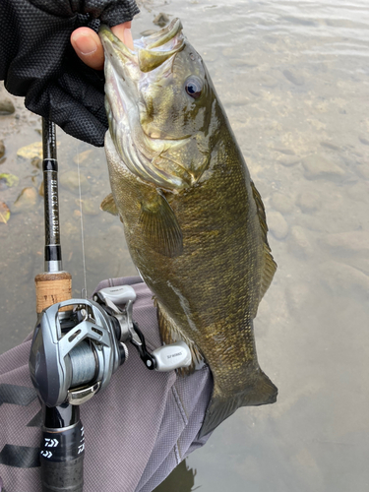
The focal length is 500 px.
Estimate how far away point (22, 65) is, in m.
0.42
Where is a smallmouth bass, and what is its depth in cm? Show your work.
Position in the image: (188, 211)
Edges: (141, 39), (241, 405)
Apparent span = √((241 − 141)² + (405 − 39)²) = 379 px
Real span ≈ 31.4 cm
Depth = focal length × real span / apparent span = 500 × 31.4 / 379 = 41.4 cm
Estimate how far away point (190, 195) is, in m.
0.41
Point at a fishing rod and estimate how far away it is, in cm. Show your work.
Position in the image: (79, 345)
Edges: (49, 121), (82, 490)
Apparent span = √((82 − 49)² + (490 − 121)²) = 370 px
Real span ≈ 28.7 cm
Depth = focal length × real span / apparent span = 500 × 28.7 / 370 = 38.8 cm
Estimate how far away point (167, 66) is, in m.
0.39
